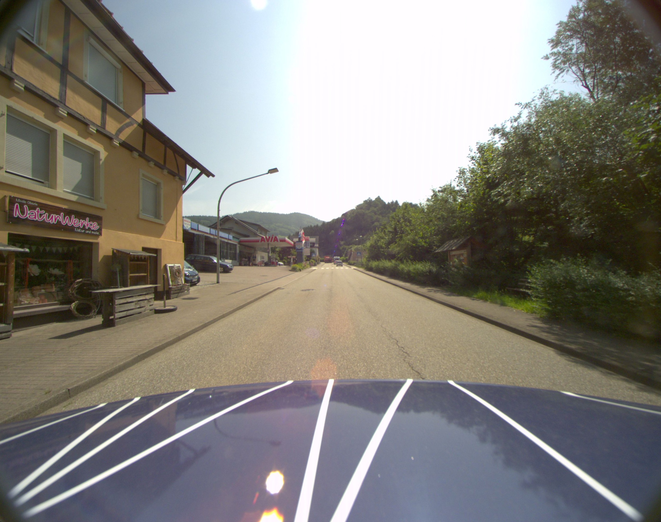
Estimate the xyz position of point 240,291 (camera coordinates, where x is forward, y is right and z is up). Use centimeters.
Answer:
(1265, -496, -151)

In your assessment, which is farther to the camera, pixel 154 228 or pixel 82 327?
pixel 154 228

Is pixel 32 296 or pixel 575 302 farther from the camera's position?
pixel 32 296

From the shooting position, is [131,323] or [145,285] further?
[145,285]

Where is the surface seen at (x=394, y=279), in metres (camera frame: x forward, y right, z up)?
(19.51, 5.28, -1.32)

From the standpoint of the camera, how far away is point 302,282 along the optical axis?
19095 millimetres

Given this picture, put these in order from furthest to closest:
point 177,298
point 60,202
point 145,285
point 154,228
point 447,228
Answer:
point 447,228 > point 177,298 > point 154,228 > point 145,285 > point 60,202

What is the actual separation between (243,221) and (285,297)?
42.4 meters

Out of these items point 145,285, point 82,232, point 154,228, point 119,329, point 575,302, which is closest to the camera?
point 575,302

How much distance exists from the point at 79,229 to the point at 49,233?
683 millimetres

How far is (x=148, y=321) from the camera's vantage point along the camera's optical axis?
6410 millimetres

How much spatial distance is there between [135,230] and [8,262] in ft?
12.5

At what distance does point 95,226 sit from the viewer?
6724mm

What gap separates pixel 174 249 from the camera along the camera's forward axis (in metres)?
10.2

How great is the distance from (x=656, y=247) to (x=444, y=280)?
7502 mm

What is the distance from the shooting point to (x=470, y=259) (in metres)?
11.4

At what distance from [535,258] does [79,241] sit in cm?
1535

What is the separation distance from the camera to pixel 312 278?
898 inches

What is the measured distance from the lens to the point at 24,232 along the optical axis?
5177 mm

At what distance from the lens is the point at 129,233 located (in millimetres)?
8001

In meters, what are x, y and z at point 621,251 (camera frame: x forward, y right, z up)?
(7.78, 9.71, 0.42)

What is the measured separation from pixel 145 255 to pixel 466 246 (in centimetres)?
1463

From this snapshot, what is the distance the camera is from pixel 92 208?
668 centimetres
